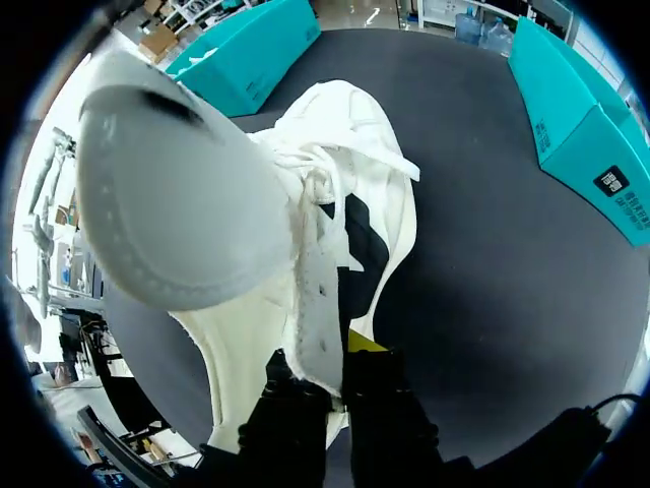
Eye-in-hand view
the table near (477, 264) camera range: 17.5 cm
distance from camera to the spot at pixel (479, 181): 18.6 cm
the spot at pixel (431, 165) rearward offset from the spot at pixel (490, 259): 2.8 cm
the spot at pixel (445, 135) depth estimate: 20.2 cm
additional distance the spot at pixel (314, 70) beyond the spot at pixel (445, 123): 6.5 cm
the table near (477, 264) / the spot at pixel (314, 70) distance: 38.1 cm
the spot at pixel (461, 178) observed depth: 19.1 cm
